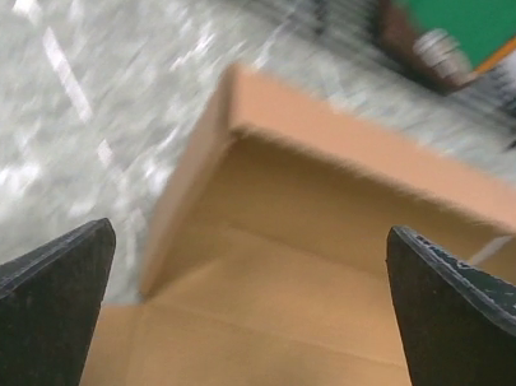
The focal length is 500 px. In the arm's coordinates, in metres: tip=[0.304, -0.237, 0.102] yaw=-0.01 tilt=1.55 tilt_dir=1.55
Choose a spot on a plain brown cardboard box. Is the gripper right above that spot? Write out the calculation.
Plain brown cardboard box: at (256, 364)
Going straight down, the gripper lands at: (154, 335)
Offset right in the image: about 0.049 m
Offset up in the image: about -0.005 m
Image right, in the arm's axes = (cos(yaw), sin(yaw)) = (cos(-0.01), sin(-0.01)) = (1.000, -0.010)
Image up, in the arm's axes = (-sin(yaw), cos(yaw)) = (0.010, 1.000)
Move = offset right * image right + offset up * image up = 0.049 * (1.000, -0.010) + (-0.005) * (0.010, 1.000) = (0.049, -0.005) m
Goal = tip + move = (0.304, -0.237) + (0.049, -0.005) = (0.353, -0.242) m
Distance to move = sqrt(0.049^2 + (-0.005)^2) = 0.049 m
Lined up (within 0.02 m)? 0.049 >= 0.02, so no
